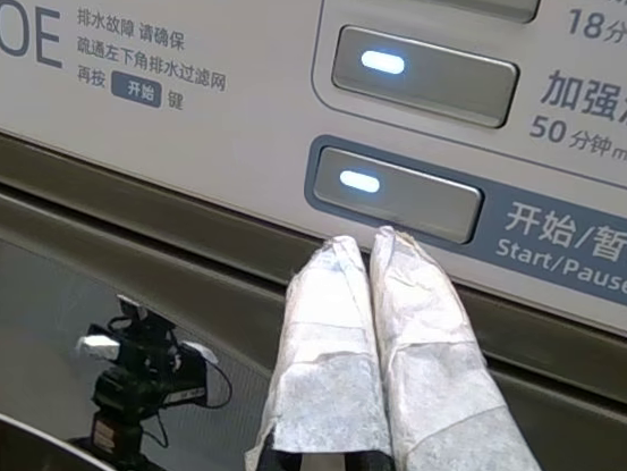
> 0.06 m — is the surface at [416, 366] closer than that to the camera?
no
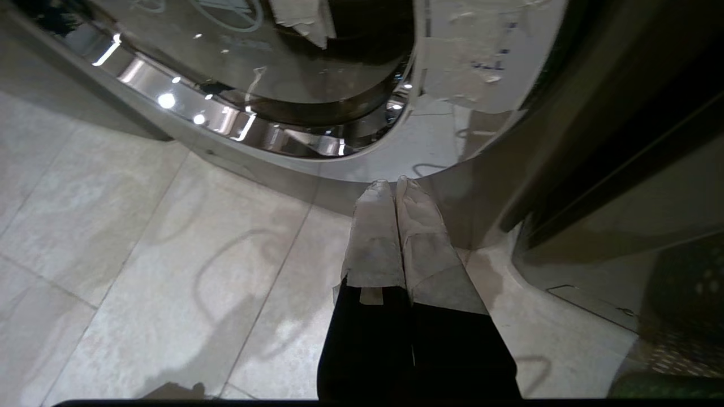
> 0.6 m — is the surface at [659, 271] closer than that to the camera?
yes
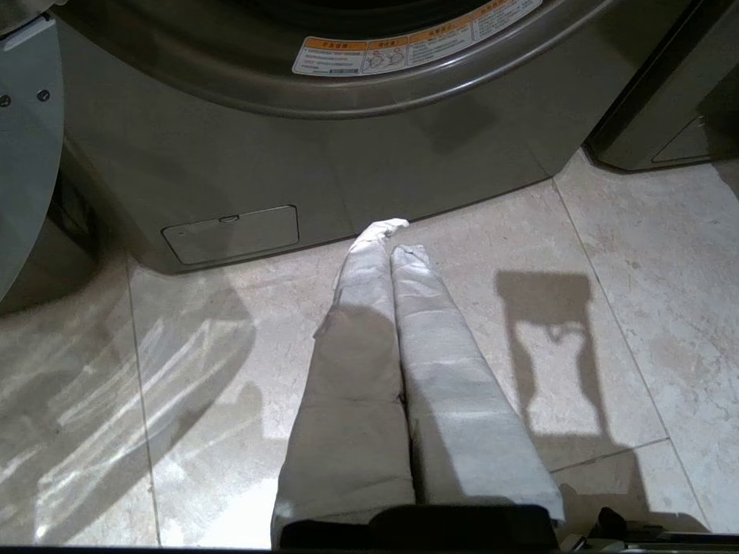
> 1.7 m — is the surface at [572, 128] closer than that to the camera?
yes
